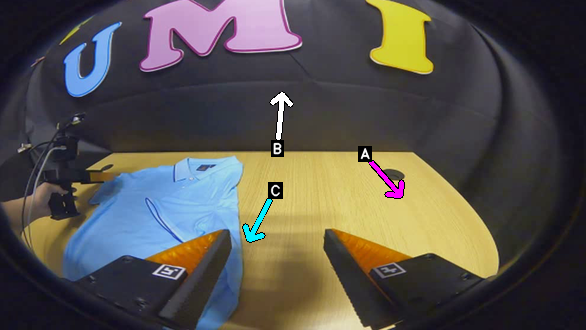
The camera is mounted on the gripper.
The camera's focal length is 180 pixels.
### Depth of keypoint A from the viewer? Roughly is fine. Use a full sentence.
Along the camera's viewing axis, keypoint A is 12 inches out.

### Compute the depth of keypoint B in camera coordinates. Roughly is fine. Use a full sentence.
The picture puts keypoint B at a depth of 15 inches.

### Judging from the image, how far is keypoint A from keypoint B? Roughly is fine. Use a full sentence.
The distance separating keypoint A and keypoint B is roughly 14 inches.

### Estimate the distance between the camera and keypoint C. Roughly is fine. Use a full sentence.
Relative to the camera, keypoint C sits at a depth of 9 inches.

